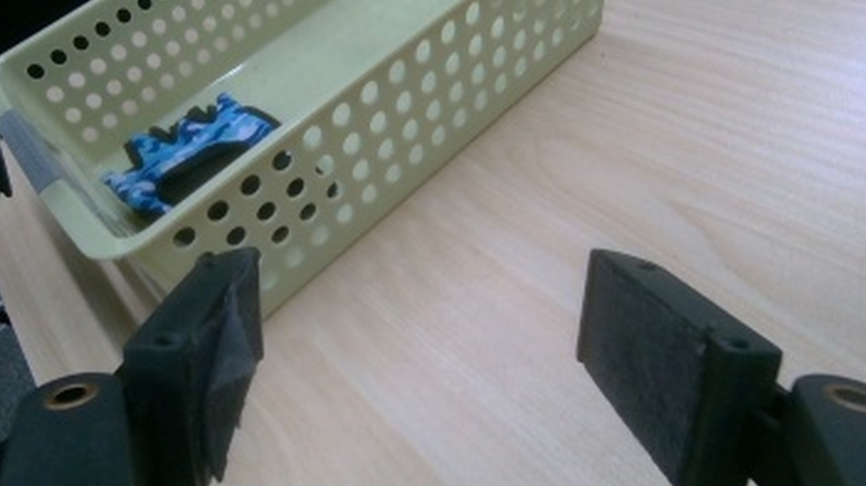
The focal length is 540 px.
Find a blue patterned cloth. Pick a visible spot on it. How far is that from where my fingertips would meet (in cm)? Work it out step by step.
Where the fingertips would meet: at (413, 288), depth ≈ 11.2 cm
Blue patterned cloth: at (220, 129), depth ≈ 30.0 cm
Forward = object depth − fingertip depth = 30.0 − 11.2 = 18.8 cm
Right of the fingertips ≈ -9.3 cm
Down from the fingertips ≈ -7.5 cm
Distance = √(forward² + right² + down²) = √(18.8² + (-9.3)² + (-7.5)²) = 22.3 cm
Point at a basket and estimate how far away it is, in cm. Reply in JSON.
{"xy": [373, 99], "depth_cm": 21.3}
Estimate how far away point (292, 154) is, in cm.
20.0
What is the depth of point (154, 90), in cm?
35.0
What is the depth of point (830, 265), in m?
0.195
